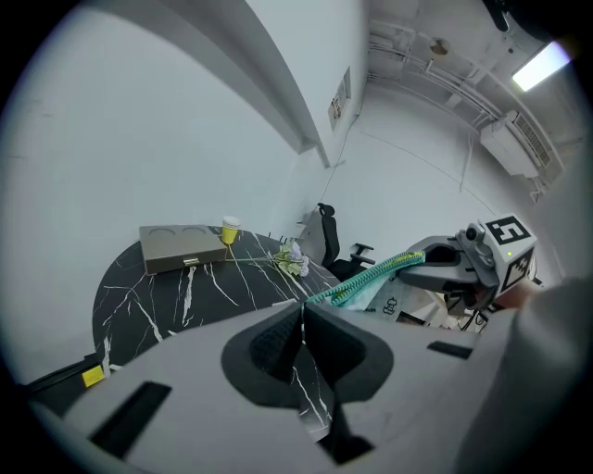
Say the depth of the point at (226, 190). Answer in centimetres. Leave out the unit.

63

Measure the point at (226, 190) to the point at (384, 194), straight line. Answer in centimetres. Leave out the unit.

178

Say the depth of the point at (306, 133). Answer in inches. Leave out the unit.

38

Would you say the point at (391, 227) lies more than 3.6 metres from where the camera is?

No

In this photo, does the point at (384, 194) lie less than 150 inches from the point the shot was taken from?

Yes

